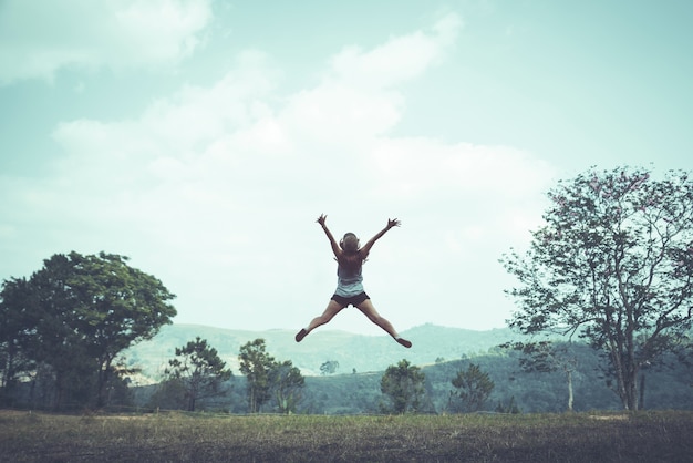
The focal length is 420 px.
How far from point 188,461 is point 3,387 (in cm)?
4792

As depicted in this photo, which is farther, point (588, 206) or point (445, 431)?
point (588, 206)

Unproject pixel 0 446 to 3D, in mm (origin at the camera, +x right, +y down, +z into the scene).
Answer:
(-9535, 5935, 11664)

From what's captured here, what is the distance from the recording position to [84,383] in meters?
43.8

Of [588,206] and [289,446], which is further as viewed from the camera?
[588,206]

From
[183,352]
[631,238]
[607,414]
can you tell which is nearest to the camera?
[607,414]

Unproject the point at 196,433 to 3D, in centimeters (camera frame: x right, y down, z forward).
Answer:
(-511, 688, 1441)

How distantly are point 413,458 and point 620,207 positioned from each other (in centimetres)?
2642

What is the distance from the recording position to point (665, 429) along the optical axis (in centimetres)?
1120

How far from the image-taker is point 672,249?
26.7m

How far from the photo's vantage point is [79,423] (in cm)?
2031

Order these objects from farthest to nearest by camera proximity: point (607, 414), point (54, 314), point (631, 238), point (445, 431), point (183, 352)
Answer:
point (183, 352), point (54, 314), point (631, 238), point (607, 414), point (445, 431)

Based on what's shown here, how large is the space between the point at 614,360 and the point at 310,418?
66.8 ft

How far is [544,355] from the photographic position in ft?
97.1

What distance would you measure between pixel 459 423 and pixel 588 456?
9.13 meters

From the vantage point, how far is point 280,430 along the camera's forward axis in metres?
15.1

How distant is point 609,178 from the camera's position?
28.5 m

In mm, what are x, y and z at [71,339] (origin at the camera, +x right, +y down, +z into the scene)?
(-26267, 10306, 40406)

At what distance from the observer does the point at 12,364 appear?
4512 centimetres

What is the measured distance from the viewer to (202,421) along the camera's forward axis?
2081 centimetres

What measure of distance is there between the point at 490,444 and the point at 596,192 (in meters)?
24.3

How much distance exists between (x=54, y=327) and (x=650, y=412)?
4640 cm
